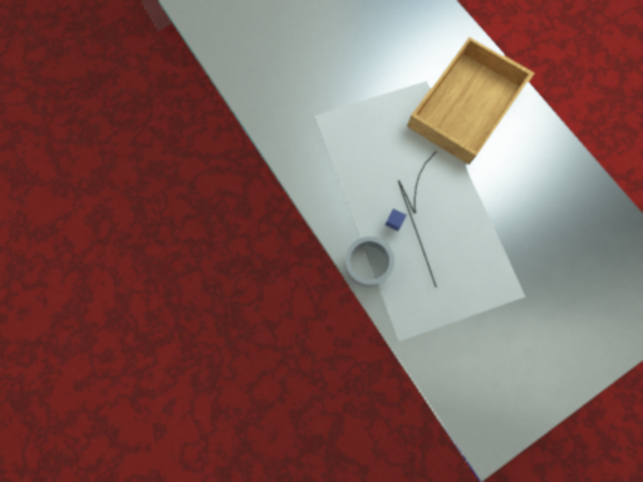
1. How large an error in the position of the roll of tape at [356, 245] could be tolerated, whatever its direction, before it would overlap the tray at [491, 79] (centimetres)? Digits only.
26.0
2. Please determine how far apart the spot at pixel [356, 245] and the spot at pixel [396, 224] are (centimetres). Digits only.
9.8
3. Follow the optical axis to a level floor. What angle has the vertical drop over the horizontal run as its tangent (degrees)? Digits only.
77
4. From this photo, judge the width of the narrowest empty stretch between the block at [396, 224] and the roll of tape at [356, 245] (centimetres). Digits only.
4.3
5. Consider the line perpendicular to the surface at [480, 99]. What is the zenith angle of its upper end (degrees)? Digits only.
0
